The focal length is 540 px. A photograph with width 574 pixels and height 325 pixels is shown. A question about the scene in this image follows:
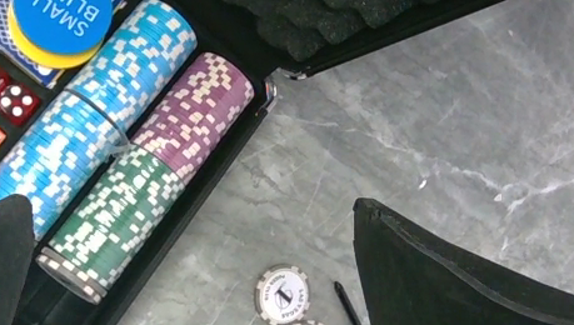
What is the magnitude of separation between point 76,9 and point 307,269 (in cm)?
21.7

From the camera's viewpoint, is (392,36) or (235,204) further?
(235,204)

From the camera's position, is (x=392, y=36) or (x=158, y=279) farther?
(x=158, y=279)

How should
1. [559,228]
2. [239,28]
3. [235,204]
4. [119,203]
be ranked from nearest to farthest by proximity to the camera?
[119,203] < [239,28] < [235,204] < [559,228]

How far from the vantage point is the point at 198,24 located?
29.2cm

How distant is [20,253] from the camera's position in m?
0.131

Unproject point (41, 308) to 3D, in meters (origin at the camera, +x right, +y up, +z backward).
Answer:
(-0.132, -0.079, -0.280)

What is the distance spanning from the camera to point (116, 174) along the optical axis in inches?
10.65

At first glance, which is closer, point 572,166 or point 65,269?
point 65,269

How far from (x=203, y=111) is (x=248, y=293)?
0.417 feet

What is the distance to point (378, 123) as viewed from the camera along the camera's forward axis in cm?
39.9

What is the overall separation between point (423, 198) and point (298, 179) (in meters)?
0.104

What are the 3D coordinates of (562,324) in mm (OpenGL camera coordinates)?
(32, -19, -69)

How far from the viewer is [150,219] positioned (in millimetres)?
273

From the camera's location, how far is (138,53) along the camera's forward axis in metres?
0.270

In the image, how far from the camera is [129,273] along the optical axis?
0.927 feet

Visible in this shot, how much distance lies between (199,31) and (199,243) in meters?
0.128

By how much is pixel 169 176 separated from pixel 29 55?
0.095 metres

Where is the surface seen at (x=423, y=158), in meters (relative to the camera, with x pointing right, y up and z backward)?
(0.098, 0.004, -0.416)

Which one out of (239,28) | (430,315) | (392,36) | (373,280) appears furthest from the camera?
(239,28)

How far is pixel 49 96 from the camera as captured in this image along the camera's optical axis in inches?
10.64

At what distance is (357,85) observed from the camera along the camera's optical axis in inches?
15.40

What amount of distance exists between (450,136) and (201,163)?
217mm
